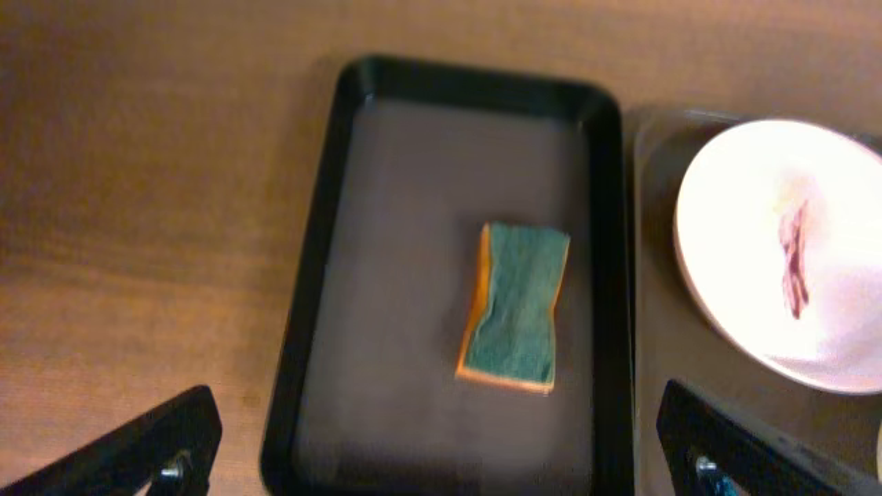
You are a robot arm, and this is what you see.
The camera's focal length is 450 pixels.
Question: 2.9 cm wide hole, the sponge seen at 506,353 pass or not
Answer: Nope

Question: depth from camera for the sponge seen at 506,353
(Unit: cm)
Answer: I'd say 24.7 cm.

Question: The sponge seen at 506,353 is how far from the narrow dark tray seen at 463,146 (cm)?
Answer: Straight line: 15.3 cm.

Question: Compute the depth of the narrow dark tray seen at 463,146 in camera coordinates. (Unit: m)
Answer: 0.322 m or so.

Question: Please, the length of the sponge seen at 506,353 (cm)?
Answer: That's around 9.4 cm.

